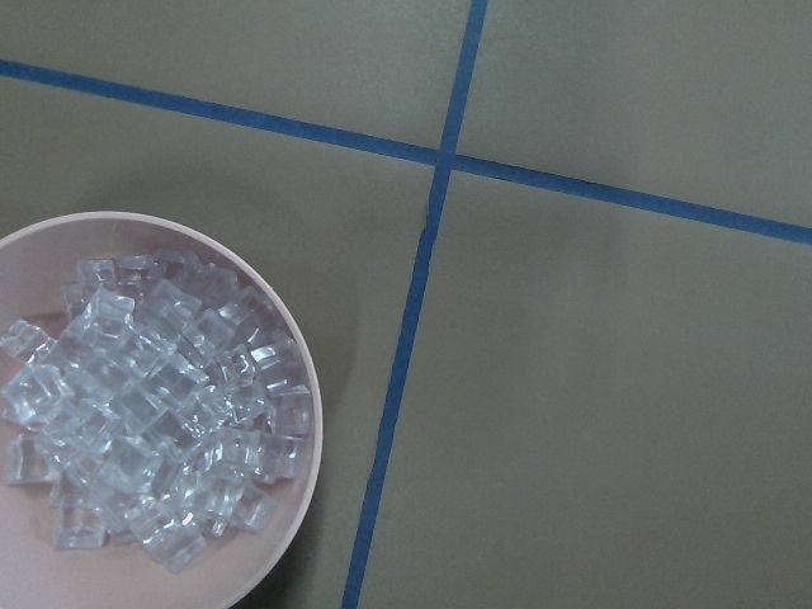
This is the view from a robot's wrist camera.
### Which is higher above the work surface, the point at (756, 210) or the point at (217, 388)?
The point at (217, 388).

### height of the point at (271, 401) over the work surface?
2.1 inches.

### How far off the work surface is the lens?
14.5 inches.

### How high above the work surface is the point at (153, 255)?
2.0 inches.

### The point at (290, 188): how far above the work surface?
0.0 inches.

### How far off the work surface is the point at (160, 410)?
2.1 inches.

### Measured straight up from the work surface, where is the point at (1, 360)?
2.1 inches.

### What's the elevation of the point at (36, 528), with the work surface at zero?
2.0 inches.

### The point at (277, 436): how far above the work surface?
2.0 inches.

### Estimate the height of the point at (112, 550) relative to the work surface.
1.7 inches.

